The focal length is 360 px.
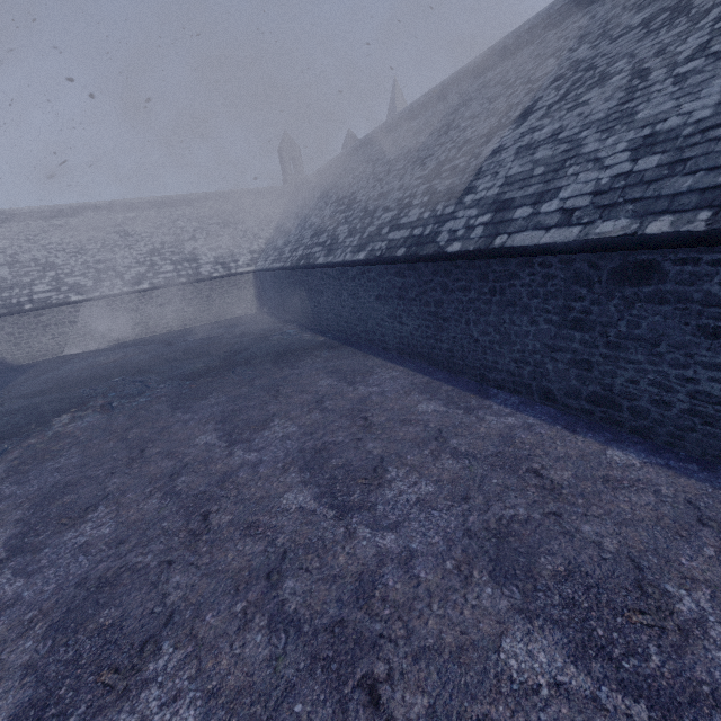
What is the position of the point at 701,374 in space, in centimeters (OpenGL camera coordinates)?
(424, -18, -448)

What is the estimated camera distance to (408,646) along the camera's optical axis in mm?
3127

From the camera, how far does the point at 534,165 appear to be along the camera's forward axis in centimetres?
693

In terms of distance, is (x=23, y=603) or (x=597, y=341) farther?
(x=597, y=341)

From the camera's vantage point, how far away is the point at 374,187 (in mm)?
14289

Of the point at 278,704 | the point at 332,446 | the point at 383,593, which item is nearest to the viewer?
the point at 278,704

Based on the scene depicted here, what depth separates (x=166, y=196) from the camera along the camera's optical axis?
2708cm

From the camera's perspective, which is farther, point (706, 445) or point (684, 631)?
point (706, 445)

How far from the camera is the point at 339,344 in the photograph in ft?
43.9

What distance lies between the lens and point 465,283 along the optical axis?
25.0ft

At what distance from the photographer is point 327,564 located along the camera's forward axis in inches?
160

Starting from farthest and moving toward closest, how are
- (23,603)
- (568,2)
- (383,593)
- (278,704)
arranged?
(568,2) → (23,603) → (383,593) → (278,704)

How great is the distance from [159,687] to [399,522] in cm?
275

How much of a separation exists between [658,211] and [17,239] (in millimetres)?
31170

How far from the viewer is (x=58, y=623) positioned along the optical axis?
12.8ft

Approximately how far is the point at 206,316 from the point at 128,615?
2245 centimetres

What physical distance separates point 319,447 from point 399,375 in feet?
11.5

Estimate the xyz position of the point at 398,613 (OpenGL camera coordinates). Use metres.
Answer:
(0.36, -2.40, -3.41)

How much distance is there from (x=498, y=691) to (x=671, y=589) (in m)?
1.87

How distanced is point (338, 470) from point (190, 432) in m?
4.12

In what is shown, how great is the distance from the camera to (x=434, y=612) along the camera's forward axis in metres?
3.37

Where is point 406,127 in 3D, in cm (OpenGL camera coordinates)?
(201, 1026, -1590)

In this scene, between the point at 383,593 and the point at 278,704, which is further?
the point at 383,593
